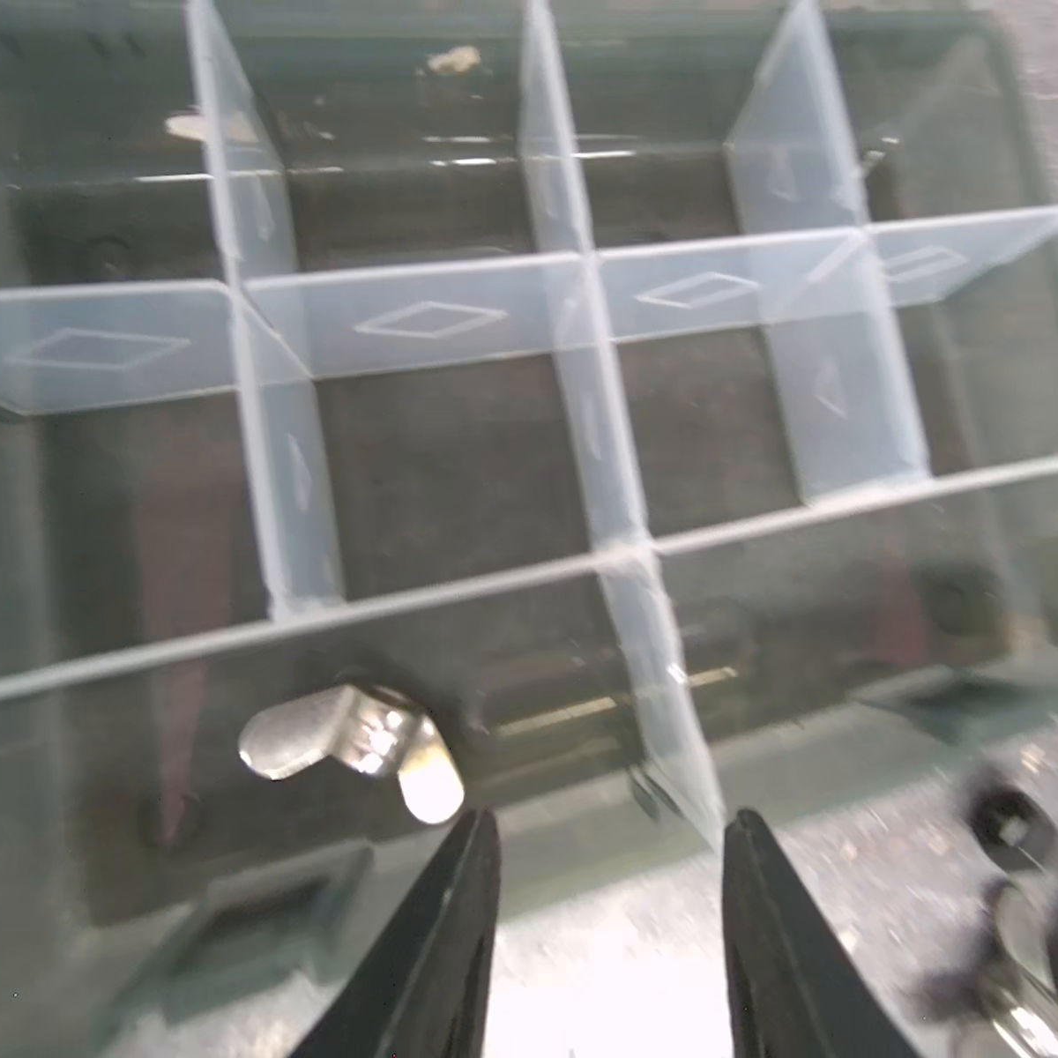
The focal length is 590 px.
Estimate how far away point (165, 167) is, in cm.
16.5
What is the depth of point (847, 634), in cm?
19.3
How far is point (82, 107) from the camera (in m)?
0.145
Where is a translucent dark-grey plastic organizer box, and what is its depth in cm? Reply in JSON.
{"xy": [526, 368], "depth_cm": 18.2}
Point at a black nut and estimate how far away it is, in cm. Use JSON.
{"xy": [1014, 831], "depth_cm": 18.5}
